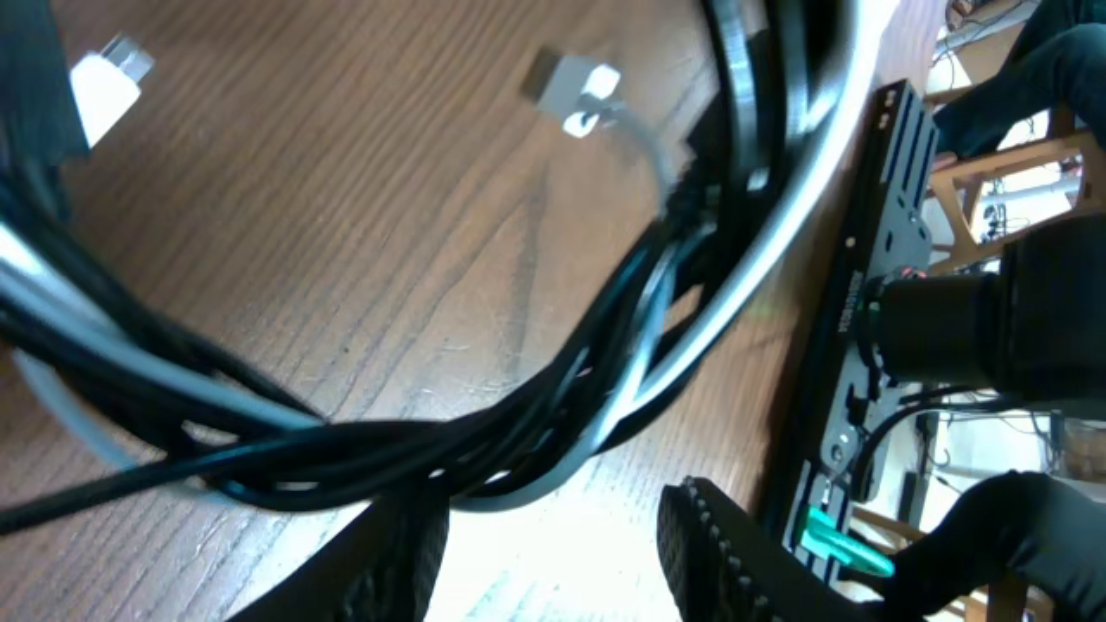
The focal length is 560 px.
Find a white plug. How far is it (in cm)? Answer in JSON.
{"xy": [571, 80], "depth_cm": 25.4}
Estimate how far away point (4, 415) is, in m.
0.141
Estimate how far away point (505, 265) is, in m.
0.229
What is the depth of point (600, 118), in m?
0.263
